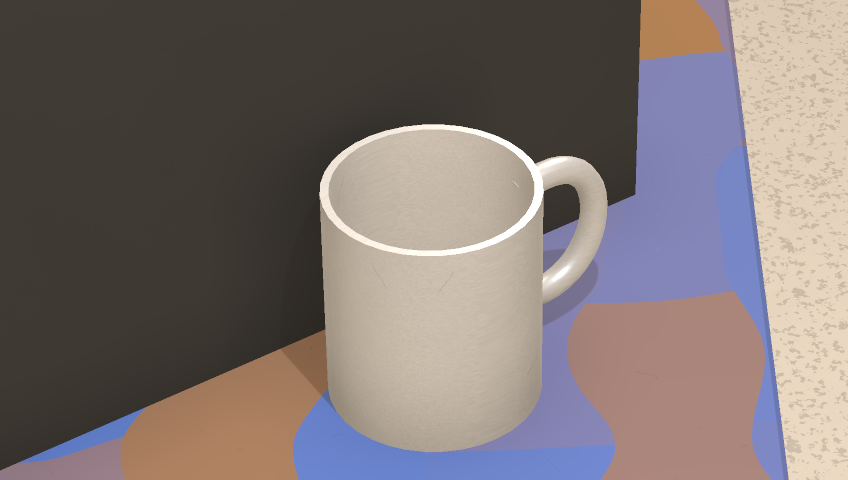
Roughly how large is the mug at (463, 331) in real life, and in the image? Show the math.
Real size ≈ 11.2 cm
Endpoints: (463, 127), (463, 448)
Apparent size = 448 − 127 = 321 px
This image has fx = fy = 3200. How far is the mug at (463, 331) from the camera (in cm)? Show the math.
Distance = focal length × real size / apparent size = 3200 × 11.2 / 321 = 111.7 cm
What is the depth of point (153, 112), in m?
1.068
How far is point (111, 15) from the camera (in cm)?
103.6
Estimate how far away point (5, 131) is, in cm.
103.5
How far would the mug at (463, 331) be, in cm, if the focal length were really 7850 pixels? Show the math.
Distance = focal length × real size / apparent size = 7850 × 11.2 / 321 = 273.9 cm
